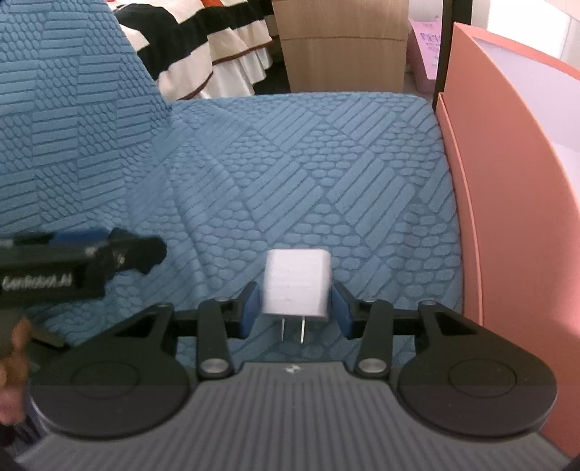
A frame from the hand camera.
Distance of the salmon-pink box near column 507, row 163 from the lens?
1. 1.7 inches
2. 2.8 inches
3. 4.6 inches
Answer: 3
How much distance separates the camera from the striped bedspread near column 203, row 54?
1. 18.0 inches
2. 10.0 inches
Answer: 1
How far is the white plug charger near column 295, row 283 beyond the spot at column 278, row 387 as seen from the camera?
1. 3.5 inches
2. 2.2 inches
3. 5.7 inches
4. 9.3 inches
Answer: 1
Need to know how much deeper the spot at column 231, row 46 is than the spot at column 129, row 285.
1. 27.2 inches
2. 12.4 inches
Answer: 2
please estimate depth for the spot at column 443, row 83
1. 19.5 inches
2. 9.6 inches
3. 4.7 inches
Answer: 2
